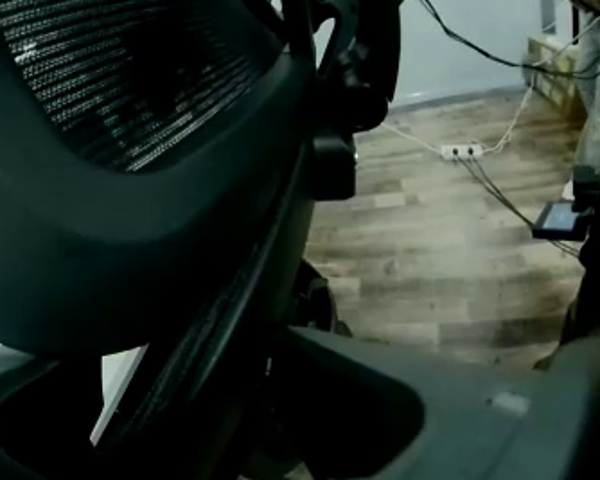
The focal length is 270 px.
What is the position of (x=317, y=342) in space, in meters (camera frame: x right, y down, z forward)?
(0.007, 0.036, 0.100)

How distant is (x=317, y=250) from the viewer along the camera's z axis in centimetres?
131.9

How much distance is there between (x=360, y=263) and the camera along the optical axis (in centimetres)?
123.2

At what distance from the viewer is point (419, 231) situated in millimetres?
1266

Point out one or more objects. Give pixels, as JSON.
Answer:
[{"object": "backrest", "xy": [99, 15]}]

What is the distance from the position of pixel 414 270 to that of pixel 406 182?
1.719 ft

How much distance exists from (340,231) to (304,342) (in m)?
1.280

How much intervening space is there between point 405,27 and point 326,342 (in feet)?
7.001

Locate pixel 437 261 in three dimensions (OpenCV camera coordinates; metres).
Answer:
(0.560, 0.094, 1.154)

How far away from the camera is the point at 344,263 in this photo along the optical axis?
4.091 ft

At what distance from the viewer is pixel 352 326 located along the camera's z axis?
106.3 cm

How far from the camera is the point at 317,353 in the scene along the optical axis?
0.096 m

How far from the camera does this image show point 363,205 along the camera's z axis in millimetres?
1437

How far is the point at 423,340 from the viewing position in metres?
0.979
